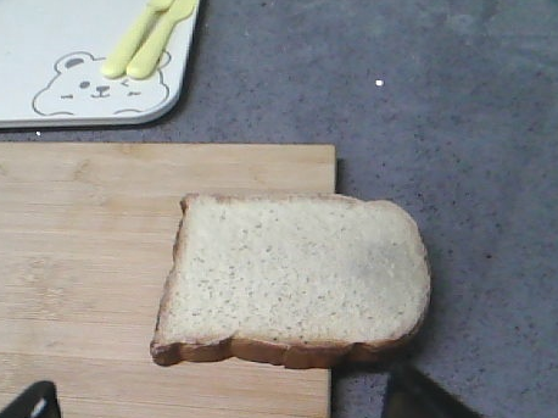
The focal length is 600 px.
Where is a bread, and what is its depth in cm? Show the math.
Location: (296, 280)
Edge pixels: (167, 278), (429, 283)
Span in pixels = √((429 - 167)² + (283 - 278)²) = 262 px
True span ≈ 13.5 cm
Distance from the camera = focal length · true span / span in pixels = 600 · 13.5 / 262 = 30.9 cm
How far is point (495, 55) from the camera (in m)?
0.471
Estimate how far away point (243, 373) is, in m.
0.302
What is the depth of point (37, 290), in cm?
35.1
